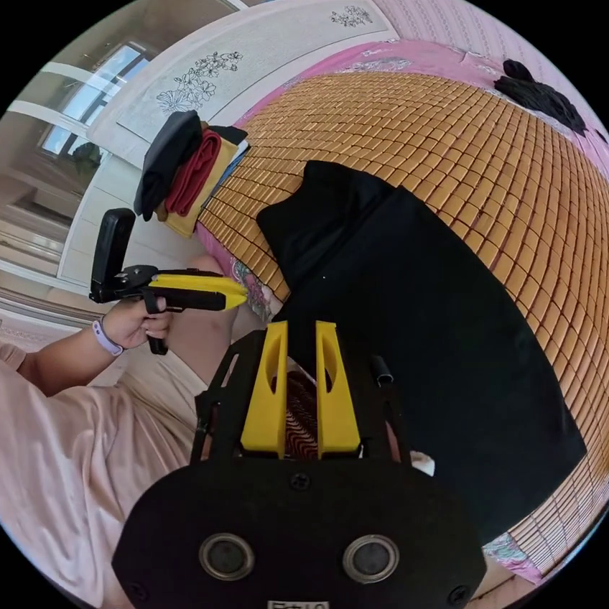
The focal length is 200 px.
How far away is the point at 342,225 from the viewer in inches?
10.77

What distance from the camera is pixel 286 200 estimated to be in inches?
13.26

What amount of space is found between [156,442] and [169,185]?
0.573 m

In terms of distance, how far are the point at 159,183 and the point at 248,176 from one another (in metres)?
0.240

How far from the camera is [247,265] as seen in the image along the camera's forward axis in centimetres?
36.9

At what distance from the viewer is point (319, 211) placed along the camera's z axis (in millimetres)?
296

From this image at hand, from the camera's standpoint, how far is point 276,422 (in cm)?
6.1

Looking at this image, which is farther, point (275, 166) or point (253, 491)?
point (275, 166)

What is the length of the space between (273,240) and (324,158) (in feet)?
0.721

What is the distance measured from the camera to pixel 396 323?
8.48 inches

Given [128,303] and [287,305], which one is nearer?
[128,303]

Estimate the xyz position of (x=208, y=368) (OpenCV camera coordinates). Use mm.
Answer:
(-167, 109, 312)

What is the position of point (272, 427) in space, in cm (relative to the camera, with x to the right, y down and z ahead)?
(-1.1, 4.1, 5.9)

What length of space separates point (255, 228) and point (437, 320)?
35.0cm

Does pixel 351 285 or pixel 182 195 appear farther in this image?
pixel 182 195

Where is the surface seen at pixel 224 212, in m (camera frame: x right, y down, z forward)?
(-0.201, -0.236, 0.463)

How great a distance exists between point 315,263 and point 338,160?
9.25 inches

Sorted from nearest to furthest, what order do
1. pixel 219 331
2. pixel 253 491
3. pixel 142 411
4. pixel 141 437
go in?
pixel 253 491 < pixel 141 437 < pixel 142 411 < pixel 219 331

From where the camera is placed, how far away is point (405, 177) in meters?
0.268

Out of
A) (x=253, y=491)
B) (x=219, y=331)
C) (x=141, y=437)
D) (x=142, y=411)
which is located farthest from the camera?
(x=219, y=331)

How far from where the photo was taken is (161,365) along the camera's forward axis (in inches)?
10.39

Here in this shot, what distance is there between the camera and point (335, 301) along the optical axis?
25.4 cm

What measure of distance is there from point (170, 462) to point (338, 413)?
0.226m
